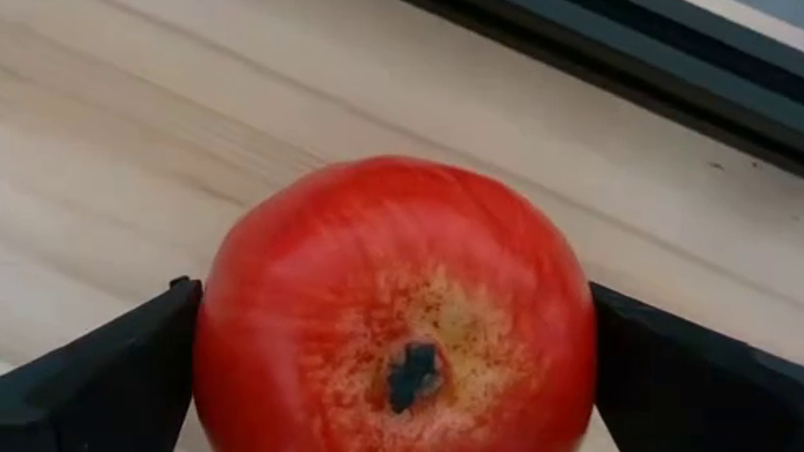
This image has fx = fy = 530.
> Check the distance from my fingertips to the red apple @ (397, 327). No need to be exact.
3 centimetres, roughly.
